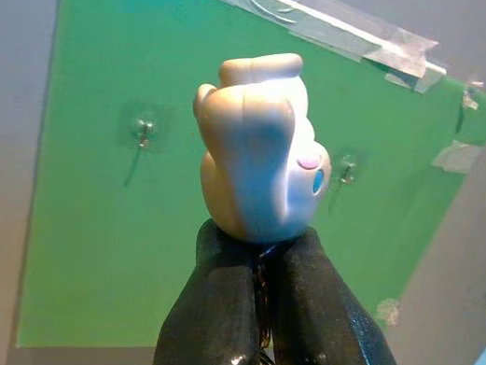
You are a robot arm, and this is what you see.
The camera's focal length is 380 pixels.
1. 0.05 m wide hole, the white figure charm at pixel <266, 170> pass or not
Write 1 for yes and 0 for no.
1
